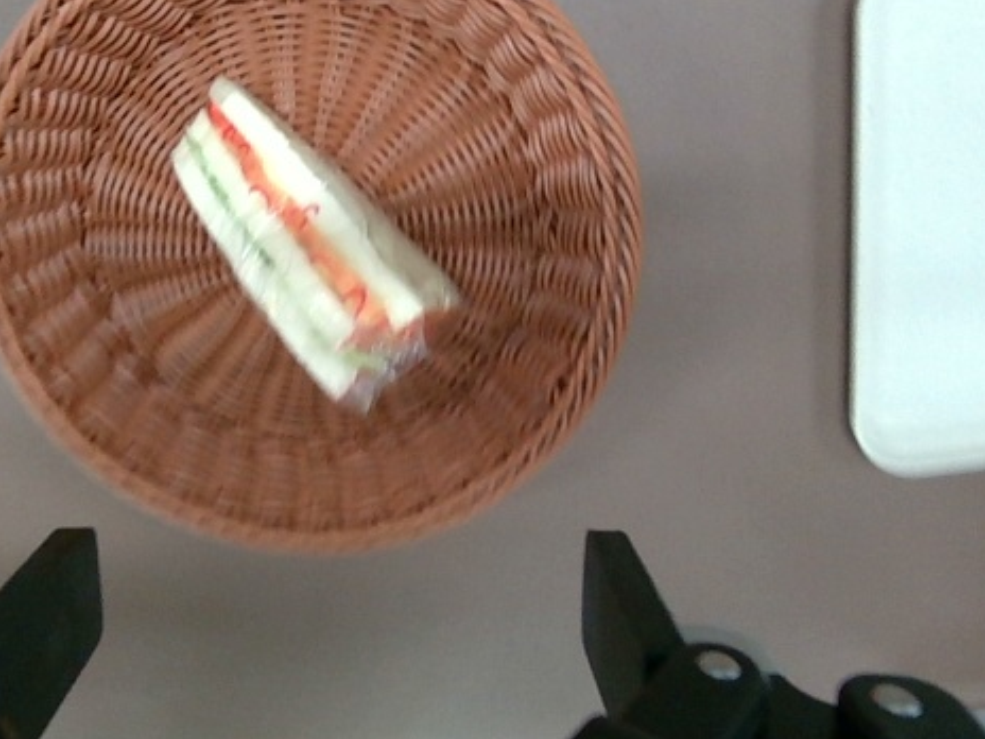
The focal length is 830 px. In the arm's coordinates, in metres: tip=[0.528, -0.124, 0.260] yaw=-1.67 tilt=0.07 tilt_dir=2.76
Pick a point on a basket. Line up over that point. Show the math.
Basket: at (62, 374)
Where the gripper would land: (379, 344)
Gap right in the picture ≈ -0.153 m
Gap up in the picture ≈ -0.042 m
Picture right, in the arm's axes = (cos(yaw), sin(yaw)) = (cos(-1.67), sin(-1.67)) = (-0.099, -0.995)
Picture up, in the arm's axes = (-sin(yaw), cos(yaw)) = (0.995, -0.099)
Move = gap right * picture right + gap up * picture up = -0.153 * (-0.099, -0.995) + (-0.042) * (0.995, -0.099) = (-0.027, 0.156) m
Goal = tip + move = (0.528, -0.124) + (-0.027, 0.156) = (0.501, 0.032) m
Length of the move = sqrt((-0.027)^2 + 0.156^2) = 0.158 m
Lined up already (within 0.02 m)? 0.158 >= 0.02, so no
